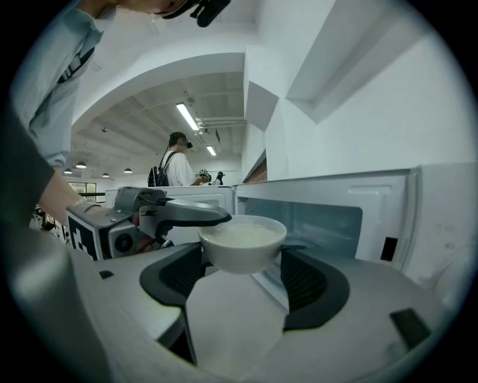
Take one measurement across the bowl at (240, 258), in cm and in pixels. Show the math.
True size ~ 5.5 cm
Edges: (242, 215), (242, 274)
Apparent size = 274 - 215 = 59 px
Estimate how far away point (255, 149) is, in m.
1.66
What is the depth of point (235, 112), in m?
2.57
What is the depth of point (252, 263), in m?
0.08
